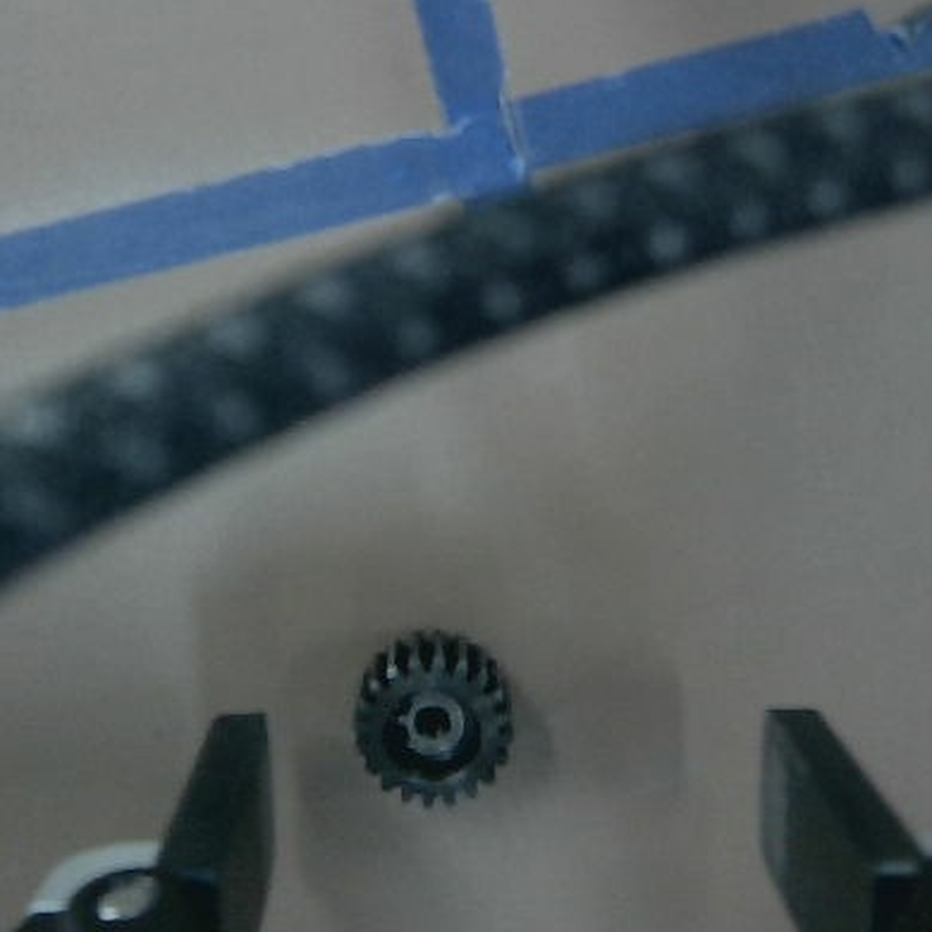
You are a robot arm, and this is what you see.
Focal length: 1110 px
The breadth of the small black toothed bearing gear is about 21mm.
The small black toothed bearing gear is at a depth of 152mm.
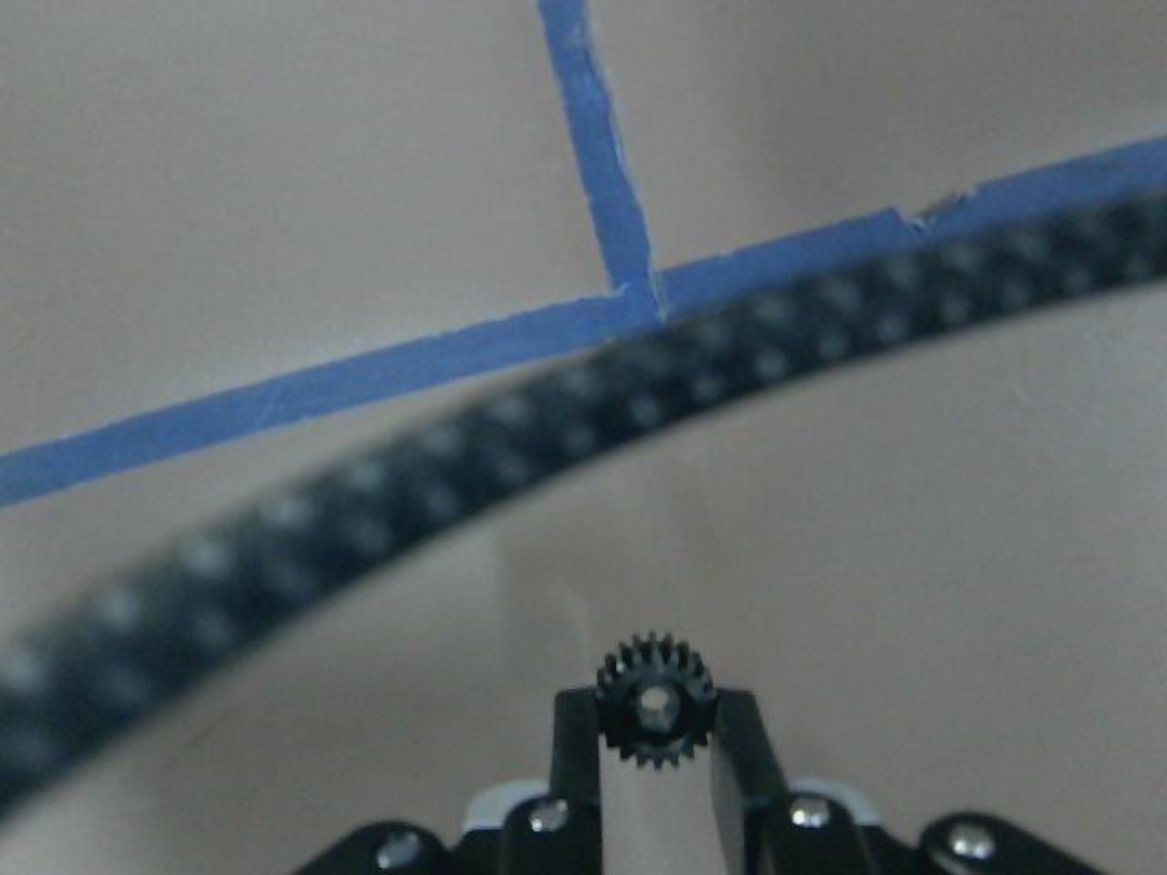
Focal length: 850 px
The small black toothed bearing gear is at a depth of 148mm.
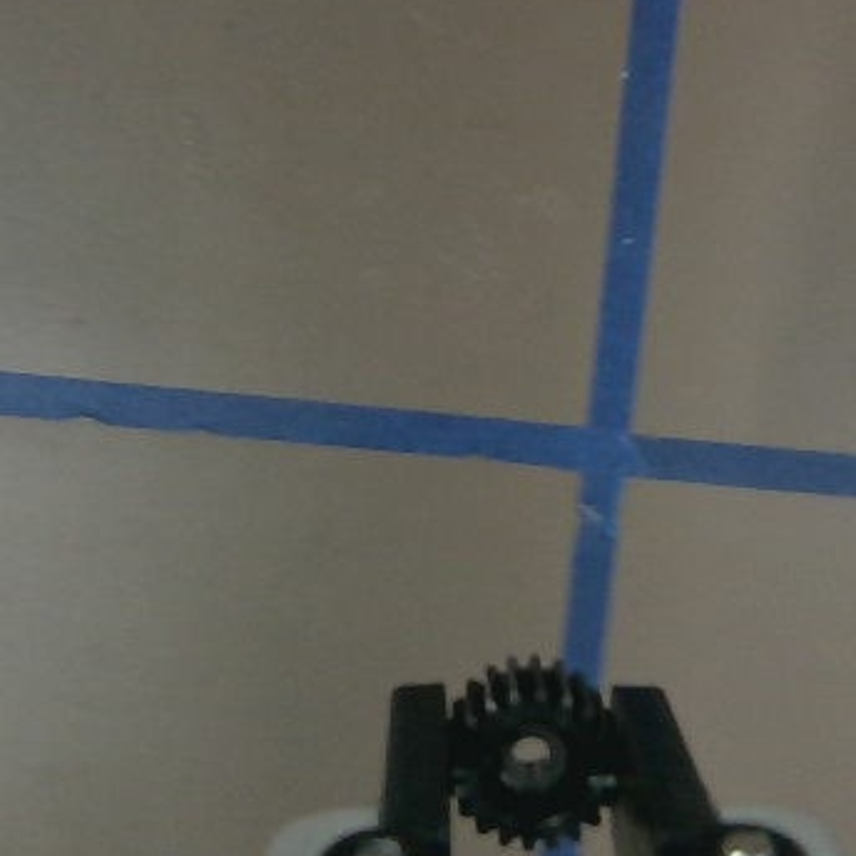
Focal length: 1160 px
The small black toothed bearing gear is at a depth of 142mm.
